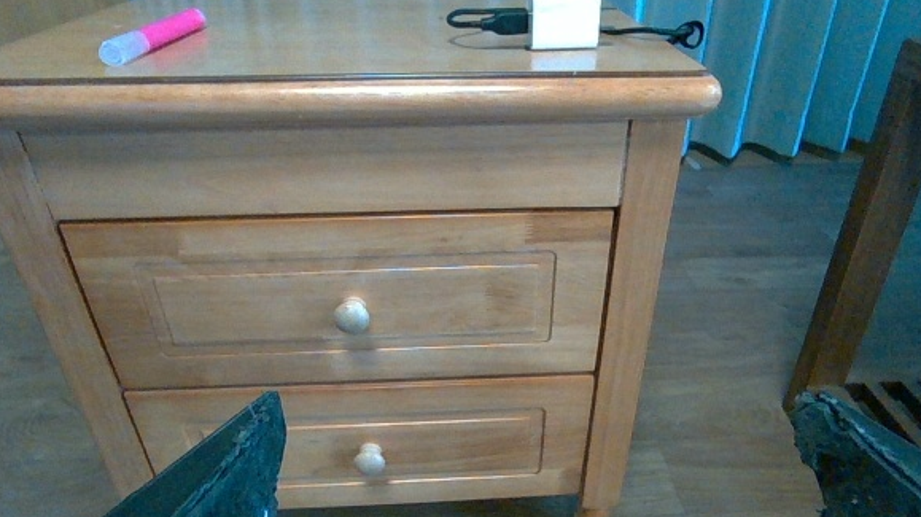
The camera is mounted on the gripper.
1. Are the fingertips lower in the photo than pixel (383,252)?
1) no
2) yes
2
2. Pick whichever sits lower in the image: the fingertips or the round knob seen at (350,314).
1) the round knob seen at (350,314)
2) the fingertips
2
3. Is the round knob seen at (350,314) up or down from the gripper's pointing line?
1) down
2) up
1
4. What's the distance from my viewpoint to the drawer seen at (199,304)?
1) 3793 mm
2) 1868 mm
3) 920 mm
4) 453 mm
4
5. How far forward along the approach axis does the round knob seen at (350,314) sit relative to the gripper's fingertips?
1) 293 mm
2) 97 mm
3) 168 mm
1
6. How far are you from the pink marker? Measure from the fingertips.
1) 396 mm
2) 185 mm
1
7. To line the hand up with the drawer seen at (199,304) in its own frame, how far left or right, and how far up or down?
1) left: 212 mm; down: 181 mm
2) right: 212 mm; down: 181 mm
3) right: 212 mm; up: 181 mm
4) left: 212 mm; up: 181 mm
1
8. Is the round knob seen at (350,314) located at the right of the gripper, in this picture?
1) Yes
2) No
2
